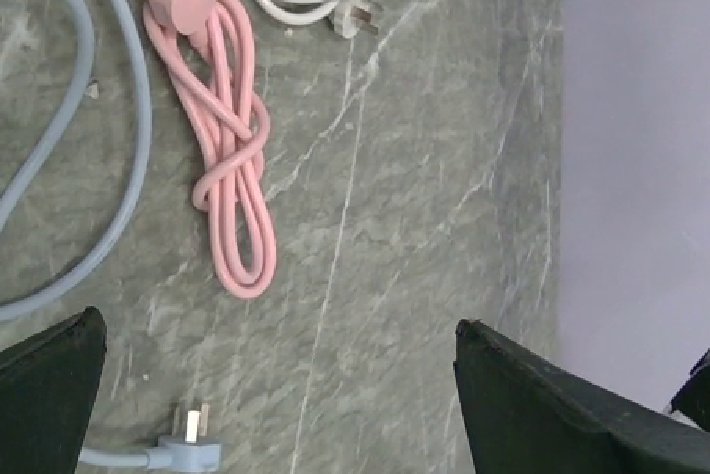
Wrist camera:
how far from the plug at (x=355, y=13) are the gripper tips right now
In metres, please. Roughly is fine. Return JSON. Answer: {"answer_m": 0.32}
